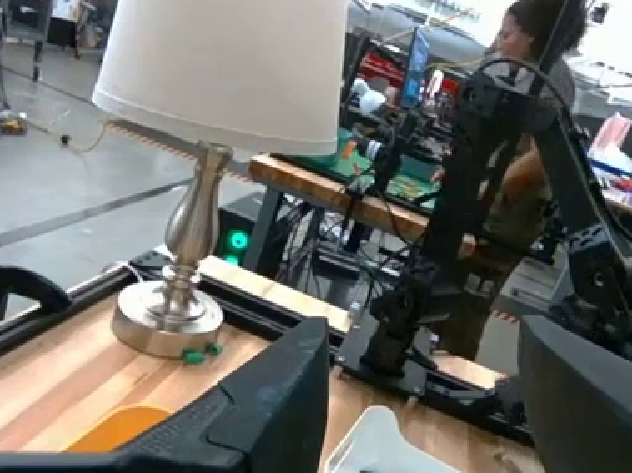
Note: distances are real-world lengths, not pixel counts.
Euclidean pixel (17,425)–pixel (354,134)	171.6 centimeters
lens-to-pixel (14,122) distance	403.4 centimeters
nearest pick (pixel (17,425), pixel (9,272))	pixel (17,425)
